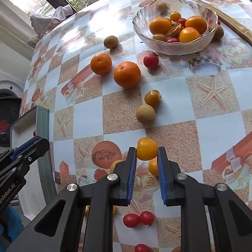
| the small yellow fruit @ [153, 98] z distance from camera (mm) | 162 |
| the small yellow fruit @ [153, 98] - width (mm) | 20 |
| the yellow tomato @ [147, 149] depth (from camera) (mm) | 114 |
